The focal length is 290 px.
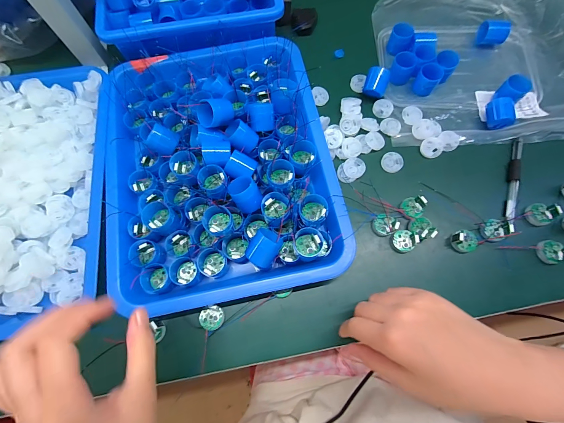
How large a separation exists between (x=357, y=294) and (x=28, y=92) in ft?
1.544

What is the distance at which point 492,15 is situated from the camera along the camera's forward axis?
0.437 m

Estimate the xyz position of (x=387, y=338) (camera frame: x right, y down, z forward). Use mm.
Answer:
(81, 97, 222)

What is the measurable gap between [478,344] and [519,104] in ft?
1.172

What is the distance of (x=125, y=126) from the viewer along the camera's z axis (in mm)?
354

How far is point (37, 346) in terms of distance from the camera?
0.166 m

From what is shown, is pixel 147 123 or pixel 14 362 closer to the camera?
pixel 14 362

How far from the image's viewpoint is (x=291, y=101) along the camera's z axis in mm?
349

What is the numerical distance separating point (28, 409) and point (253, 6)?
491 millimetres

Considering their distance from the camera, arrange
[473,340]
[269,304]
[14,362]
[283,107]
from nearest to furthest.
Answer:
[14,362]
[473,340]
[269,304]
[283,107]

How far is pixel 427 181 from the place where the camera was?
1.174 feet

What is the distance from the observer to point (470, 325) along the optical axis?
0.713 feet

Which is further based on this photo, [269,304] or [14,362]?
[269,304]

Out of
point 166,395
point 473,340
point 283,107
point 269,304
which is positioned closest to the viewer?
point 473,340

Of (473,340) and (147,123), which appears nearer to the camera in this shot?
(473,340)

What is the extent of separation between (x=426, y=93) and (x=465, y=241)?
0.207 metres

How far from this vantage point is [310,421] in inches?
15.39

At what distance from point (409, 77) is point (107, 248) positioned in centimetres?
43.9

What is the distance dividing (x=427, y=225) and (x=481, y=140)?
0.493 ft

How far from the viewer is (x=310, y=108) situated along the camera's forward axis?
355 mm

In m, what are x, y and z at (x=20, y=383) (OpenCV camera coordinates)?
(-0.150, 0.098, 0.163)

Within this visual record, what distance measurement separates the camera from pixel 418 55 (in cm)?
38.5

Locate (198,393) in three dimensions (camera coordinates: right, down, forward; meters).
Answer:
(-0.273, 0.592, 0.936)
